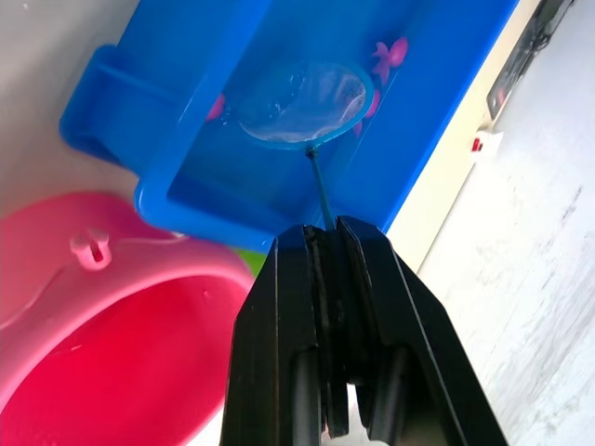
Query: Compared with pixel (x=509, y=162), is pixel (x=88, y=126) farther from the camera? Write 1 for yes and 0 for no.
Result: 0
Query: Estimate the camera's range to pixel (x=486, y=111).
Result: 56.4 centimeters or so.
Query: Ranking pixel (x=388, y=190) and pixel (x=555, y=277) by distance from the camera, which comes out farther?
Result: The more distant is pixel (x=555, y=277).
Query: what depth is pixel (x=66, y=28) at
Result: I'd say 14.5 centimeters.
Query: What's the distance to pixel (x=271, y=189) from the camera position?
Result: Approximately 25.1 centimeters.
